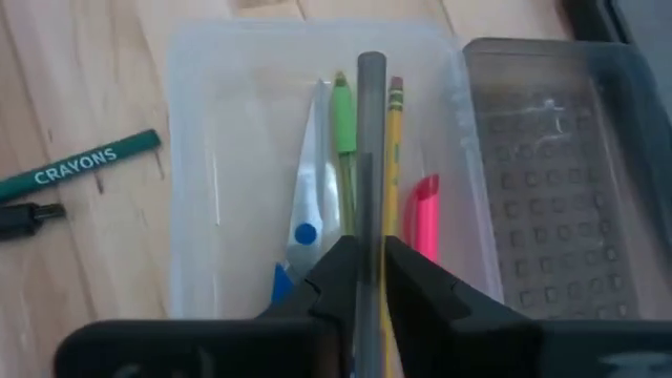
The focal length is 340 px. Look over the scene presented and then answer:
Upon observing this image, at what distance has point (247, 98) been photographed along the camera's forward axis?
0.561 feet

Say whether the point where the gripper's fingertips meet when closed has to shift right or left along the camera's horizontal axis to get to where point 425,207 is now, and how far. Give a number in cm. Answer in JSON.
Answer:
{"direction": "right", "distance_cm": 3.4}

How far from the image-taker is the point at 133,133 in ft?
0.520

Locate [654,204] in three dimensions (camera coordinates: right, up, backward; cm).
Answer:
(19.5, -0.8, -20.7)

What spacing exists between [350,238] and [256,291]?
7.3 cm

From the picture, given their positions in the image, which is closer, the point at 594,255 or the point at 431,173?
the point at 431,173

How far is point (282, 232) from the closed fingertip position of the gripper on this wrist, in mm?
65

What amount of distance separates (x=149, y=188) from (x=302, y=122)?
0.260ft

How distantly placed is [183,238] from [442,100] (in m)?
0.143

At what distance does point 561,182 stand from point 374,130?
156 millimetres

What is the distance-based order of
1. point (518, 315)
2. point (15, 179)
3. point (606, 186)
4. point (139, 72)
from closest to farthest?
point (518, 315), point (15, 179), point (139, 72), point (606, 186)

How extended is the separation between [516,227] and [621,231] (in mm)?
78

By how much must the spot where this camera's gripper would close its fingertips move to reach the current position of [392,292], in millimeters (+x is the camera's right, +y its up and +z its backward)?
(4, -9, 18)

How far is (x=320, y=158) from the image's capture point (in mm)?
171

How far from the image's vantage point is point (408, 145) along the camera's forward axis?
0.595 feet

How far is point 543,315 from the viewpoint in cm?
19.0

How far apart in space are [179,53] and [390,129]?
0.371 ft

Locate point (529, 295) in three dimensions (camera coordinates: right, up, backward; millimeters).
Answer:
(109, -58, -190)

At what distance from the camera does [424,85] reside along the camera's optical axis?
0.584ft

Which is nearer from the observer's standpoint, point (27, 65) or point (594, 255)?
point (27, 65)

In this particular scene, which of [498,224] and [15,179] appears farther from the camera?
[498,224]

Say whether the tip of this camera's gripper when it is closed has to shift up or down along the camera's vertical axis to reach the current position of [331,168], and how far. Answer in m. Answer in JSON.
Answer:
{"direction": "up", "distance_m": 0.030}

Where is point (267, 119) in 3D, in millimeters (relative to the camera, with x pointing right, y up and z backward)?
(-35, 36, -171)

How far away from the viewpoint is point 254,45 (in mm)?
155

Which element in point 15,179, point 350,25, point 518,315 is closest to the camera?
point 518,315

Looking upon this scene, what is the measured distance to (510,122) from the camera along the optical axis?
0.205m

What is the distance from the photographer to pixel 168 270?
153mm
